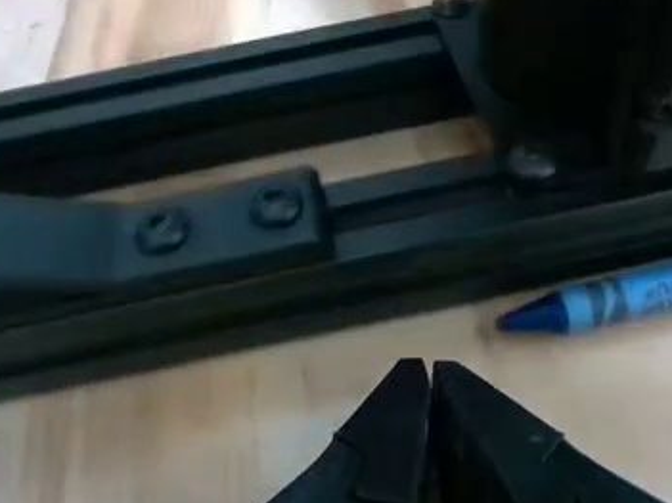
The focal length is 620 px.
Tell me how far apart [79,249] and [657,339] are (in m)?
0.102

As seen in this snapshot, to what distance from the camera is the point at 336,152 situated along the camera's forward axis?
0.152 metres

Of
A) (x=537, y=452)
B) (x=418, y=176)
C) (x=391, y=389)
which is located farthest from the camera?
(x=418, y=176)

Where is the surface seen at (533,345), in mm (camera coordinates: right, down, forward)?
(37, 17, 113)

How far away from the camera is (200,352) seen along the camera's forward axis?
0.391 ft

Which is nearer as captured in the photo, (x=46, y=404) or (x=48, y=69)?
(x=46, y=404)

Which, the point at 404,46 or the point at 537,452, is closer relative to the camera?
the point at 537,452

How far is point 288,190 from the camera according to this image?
4.25 inches

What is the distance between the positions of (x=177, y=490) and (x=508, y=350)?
0.209 feet

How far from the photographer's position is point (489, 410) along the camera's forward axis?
0.269 feet

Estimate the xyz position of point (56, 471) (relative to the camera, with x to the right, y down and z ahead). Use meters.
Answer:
(-0.050, 0.039, 0.112)

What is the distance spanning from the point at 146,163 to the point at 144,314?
0.055 metres

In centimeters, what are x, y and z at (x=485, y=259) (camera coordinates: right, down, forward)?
(2.6, 0.1, 10.8)

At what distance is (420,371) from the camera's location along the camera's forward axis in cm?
9.8

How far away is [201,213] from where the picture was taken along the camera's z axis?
109mm

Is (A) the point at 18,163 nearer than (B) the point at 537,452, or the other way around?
(B) the point at 537,452

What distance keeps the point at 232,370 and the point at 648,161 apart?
0.083m

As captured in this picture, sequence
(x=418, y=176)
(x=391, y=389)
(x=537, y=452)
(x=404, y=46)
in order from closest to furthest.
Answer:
(x=537, y=452)
(x=391, y=389)
(x=418, y=176)
(x=404, y=46)

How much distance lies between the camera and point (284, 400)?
0.373 feet

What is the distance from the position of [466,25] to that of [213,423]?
0.098 m

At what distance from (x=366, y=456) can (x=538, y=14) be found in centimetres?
7.5

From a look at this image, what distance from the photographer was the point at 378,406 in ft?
0.272

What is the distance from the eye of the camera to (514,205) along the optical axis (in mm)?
107
